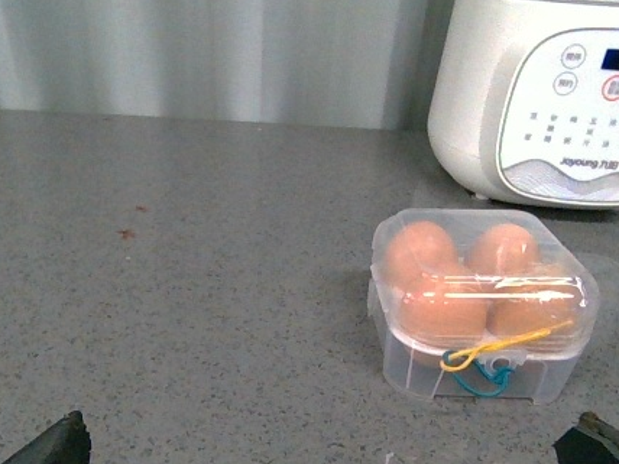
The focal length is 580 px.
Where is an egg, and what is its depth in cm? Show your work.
Pixel: (423, 246)
Edges: (381, 266), (449, 235)
Apparent size = √((449 − 381)² + (266 − 235)²) = 75 px
True size ≈ 4.1 cm
Distance = focal length × true size ÷ apparent size = 580 × 4.1 ÷ 75 = 31.7 cm
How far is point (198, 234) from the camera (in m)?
0.438
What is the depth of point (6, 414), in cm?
26.4
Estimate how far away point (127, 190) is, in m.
0.512
